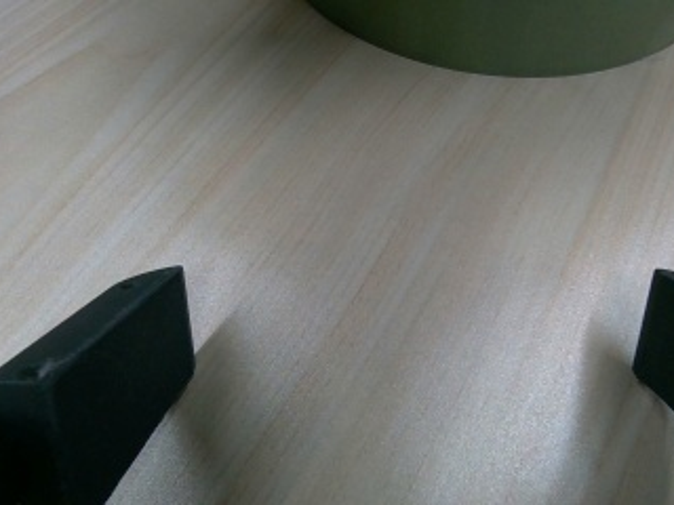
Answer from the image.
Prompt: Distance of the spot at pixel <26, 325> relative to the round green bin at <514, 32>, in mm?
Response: Roughly 138 mm.

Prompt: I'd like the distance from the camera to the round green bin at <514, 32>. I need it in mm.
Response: Roughly 117 mm.

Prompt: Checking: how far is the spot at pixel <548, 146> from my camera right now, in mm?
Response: Roughly 120 mm.

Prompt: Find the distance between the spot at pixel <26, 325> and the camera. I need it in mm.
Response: Roughly 106 mm.

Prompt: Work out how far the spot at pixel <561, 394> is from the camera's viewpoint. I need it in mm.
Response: Roughly 91 mm.

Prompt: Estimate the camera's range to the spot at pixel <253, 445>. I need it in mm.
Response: Roughly 91 mm.

